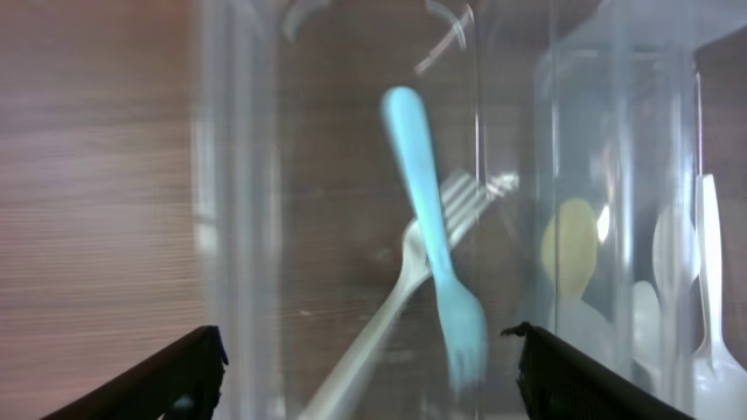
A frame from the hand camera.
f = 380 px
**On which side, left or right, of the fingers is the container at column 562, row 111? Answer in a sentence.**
Horizontally, the container at column 562, row 111 is offset from the gripper to the right.

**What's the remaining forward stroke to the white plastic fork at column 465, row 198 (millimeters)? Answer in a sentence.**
Moving straight along its axis, the tool tip reaches the level of the white plastic fork at column 465, row 198 after 120 millimeters.

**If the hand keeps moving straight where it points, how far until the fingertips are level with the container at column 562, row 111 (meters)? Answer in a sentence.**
For the fingertips to be even with the container at column 562, row 111, the arm must advance 0.147 meters.

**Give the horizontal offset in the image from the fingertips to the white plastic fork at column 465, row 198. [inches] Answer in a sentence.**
Seen from the wrist camera, the white plastic fork at column 465, row 198 is offset from the fingertips by 2.0 inches to the right.

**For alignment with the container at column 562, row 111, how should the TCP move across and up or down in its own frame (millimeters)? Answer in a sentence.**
To center the container at column 562, row 111 on the tool axis, the gripper moves 107 millimeters to the right and 29 millimeters up.

